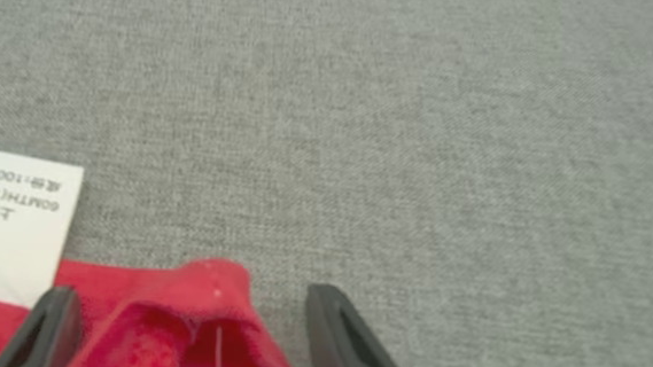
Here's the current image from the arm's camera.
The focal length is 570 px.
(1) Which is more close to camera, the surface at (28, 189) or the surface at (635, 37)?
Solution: It's the surface at (28, 189).
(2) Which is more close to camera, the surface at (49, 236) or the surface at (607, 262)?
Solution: It's the surface at (49, 236).
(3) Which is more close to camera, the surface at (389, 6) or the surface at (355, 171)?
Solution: It's the surface at (355, 171).
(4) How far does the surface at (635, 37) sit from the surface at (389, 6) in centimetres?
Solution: Close to 7.9 cm.
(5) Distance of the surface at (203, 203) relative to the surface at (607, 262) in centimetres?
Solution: They're about 8.8 cm apart.
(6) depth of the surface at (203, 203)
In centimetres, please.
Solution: About 12.0 cm.
